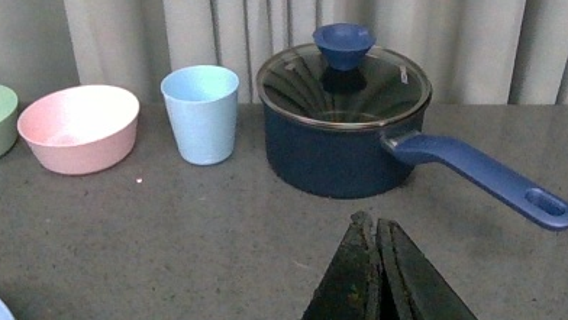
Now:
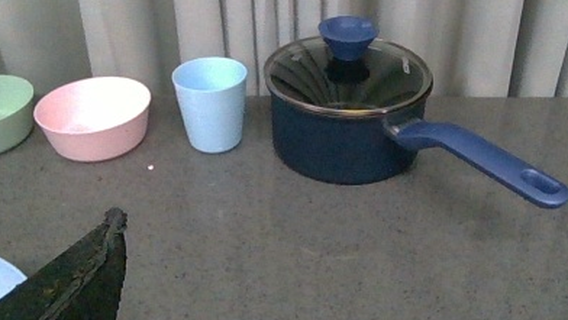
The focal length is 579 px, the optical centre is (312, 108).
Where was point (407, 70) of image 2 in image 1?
[405, 79]
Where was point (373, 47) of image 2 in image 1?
[370, 54]
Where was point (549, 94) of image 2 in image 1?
[551, 101]
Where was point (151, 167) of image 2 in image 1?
[139, 180]
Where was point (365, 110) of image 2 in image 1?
[362, 123]
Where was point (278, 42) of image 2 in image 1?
[272, 48]
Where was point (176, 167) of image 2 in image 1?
[165, 180]
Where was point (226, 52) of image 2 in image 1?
[218, 58]
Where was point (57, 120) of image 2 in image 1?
[42, 132]
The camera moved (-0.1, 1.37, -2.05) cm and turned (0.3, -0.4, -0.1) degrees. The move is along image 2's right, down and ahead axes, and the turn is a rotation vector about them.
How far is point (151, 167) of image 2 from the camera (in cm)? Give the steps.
Match in image 1: (139, 180)
Lens distortion: small
With the camera's turn undone = (139, 180) rotated by (-0.3, 0.4, 0.1) degrees = (143, 183)
Parallax in y = 183 - 167 = 16 px
Pixels from centre = 183 - 108 = 75 px
Depth = (focal length * move down - pixels from centre * move ahead) / parallax = (579 * 1.37 - 75 * (-2.05)) / 16 = (793.23 - (-153.75)) / 16 = 946.98 / 16 = 59.2 cm
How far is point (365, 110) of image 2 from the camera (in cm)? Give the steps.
Match in image 1: (362, 123)
Lens distortion: small
With the camera's turn undone = (362, 123) rotated by (-0.3, 0.4, 0.1) degrees = (366, 126)
Parallax in y = 126 - 110 = 16 px
Pixels from centre = 126 - 108 = 18 px
Depth = (focal length * move down - pixels from centre * move ahead) / parallax = (579 * 1.37 - 18 * (-2.05)) / 16 = (793.23 - (-36.9)) / 16 = 830.13 / 16 = 51.9 cm
